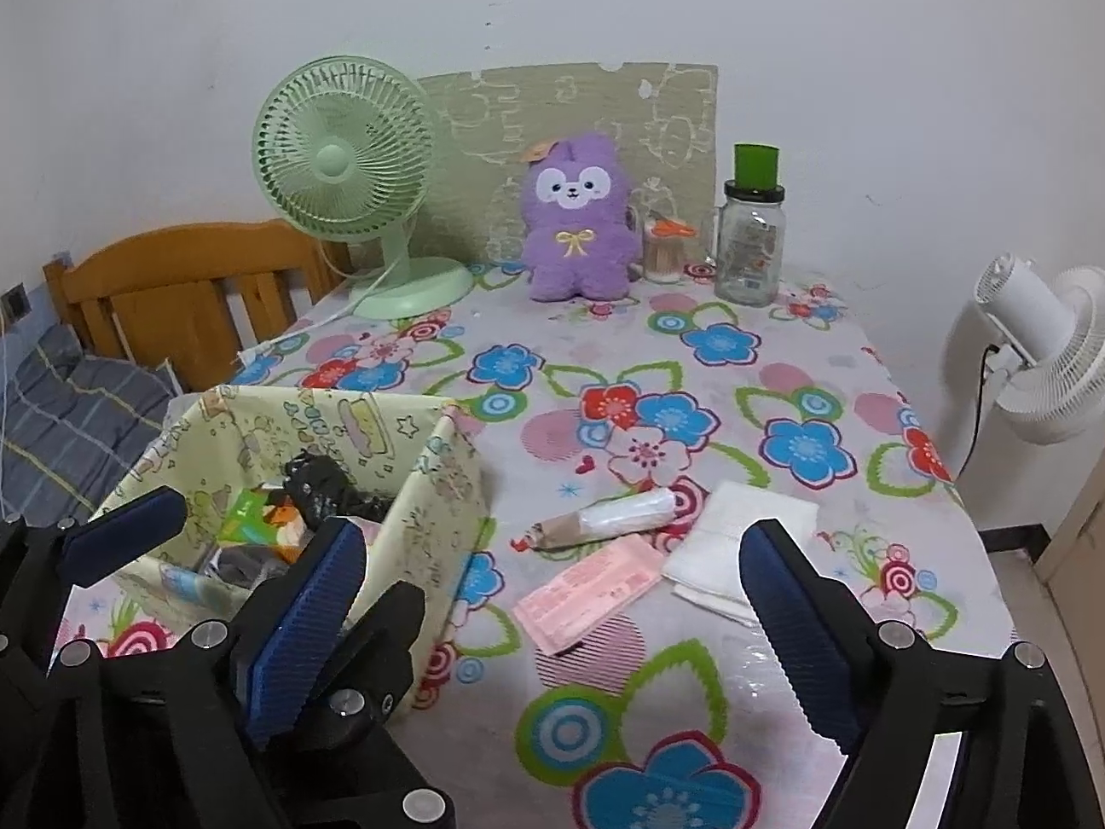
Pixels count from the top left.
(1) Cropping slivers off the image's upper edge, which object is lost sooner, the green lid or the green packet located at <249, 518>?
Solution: the green lid
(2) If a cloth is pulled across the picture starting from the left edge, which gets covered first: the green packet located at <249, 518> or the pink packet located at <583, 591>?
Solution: the green packet
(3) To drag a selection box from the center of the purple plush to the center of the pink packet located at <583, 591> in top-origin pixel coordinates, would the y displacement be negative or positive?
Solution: positive
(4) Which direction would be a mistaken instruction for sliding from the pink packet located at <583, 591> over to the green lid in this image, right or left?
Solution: left
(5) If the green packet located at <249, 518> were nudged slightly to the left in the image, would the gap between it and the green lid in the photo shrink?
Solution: no
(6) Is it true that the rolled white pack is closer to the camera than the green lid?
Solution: yes
